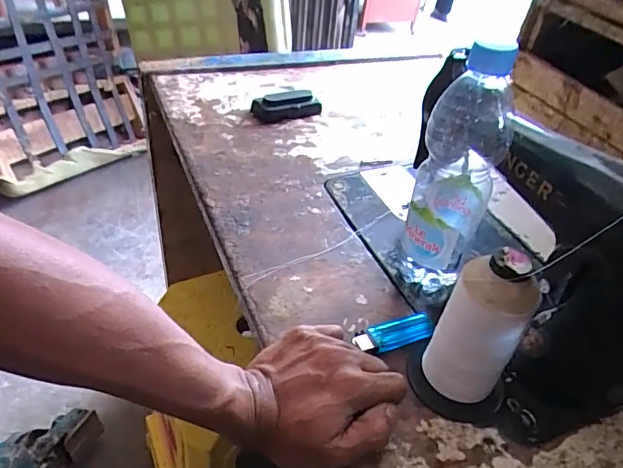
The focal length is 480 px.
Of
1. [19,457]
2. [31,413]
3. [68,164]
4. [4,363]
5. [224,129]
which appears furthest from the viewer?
[68,164]

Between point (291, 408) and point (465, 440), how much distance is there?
0.140 m

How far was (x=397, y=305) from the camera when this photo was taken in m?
0.470

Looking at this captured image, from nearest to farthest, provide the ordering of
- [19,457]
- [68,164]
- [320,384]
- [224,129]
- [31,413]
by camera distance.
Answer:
[320,384] → [224,129] → [19,457] → [31,413] → [68,164]

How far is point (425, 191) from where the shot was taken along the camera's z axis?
0.479m

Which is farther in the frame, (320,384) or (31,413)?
(31,413)

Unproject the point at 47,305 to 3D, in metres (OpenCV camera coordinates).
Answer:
(-0.121, 0.033, 0.222)

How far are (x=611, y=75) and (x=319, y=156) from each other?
62.0cm

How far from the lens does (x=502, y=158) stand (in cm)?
39.8

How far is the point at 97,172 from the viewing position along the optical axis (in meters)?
1.677

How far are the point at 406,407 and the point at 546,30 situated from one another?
0.892 meters

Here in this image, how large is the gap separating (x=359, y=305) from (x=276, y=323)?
84 millimetres

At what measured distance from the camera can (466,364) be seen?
1.181 ft

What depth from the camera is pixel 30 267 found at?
0.218 m

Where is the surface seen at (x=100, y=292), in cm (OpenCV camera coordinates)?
(-10.8, 3.0, 24.6)

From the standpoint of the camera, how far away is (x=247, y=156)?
633 mm

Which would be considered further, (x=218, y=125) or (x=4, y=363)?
(x=218, y=125)

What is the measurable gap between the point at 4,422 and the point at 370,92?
105.8 cm

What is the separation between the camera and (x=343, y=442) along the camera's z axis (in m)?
0.327

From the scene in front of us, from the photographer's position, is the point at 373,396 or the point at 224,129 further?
the point at 224,129

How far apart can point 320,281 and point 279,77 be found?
18.94 inches

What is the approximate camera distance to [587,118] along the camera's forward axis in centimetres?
89.7

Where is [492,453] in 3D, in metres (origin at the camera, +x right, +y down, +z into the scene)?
(0.136, 0.165, 0.363)
